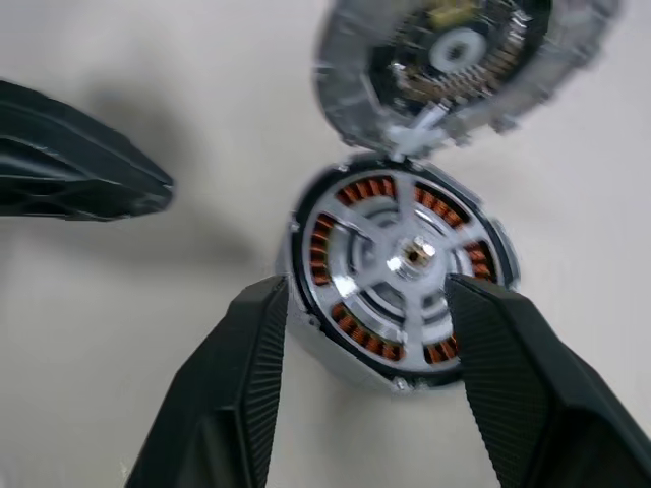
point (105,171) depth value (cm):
10.6
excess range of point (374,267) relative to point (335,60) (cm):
3.4
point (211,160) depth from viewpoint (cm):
17.5
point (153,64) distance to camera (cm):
18.9
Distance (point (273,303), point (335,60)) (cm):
7.2
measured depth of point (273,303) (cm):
8.3
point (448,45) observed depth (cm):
11.8
